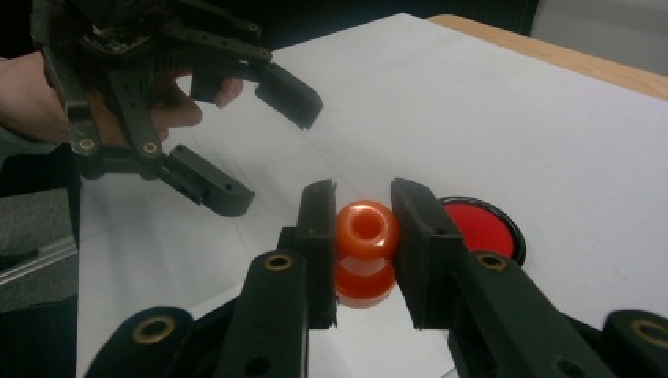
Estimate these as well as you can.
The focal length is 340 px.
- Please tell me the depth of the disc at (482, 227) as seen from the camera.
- 0.215 meters
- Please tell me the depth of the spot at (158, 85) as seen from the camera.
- 0.213 meters
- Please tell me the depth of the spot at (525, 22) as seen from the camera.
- 1.469 meters
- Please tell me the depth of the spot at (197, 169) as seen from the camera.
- 0.147 meters
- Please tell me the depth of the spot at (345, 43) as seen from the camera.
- 0.486 meters
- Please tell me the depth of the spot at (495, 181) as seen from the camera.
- 0.260 meters
